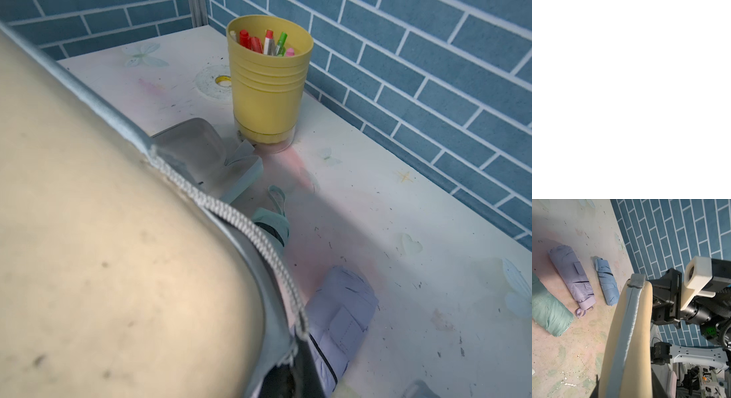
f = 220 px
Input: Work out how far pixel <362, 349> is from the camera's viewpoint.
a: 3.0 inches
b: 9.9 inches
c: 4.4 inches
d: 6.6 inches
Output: b
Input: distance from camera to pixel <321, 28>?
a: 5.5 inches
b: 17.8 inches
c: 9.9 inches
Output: b
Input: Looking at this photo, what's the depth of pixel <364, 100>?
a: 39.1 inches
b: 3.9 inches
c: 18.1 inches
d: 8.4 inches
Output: c
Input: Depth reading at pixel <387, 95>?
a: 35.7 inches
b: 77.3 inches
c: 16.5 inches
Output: c
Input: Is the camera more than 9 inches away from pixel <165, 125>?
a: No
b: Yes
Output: b
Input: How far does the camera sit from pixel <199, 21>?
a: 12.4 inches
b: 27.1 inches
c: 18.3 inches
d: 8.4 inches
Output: b
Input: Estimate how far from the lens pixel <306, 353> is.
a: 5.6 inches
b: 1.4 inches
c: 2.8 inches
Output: c
